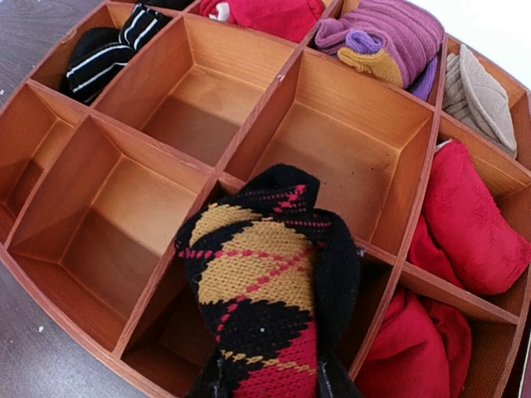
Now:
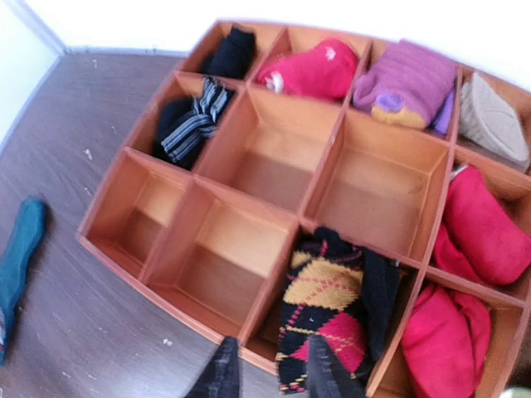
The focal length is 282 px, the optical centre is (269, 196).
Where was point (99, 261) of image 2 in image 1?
out of view
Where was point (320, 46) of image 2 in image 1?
out of view
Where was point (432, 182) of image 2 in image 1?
[403, 160]
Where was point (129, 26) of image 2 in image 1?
out of view
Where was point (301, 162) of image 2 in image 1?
[236, 116]
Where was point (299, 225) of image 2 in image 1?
[217, 183]
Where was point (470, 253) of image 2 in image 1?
[452, 251]
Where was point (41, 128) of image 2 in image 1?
out of view
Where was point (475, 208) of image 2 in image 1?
[464, 192]
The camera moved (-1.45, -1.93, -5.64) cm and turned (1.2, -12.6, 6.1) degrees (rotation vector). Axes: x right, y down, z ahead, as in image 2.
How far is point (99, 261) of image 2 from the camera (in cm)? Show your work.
Match in image 1: out of view, so can't triangulate
Depth by eye ≈ 25.4 cm
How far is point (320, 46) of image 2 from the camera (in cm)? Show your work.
Match in image 1: out of view, so can't triangulate
Depth by eye ≈ 21.9 cm
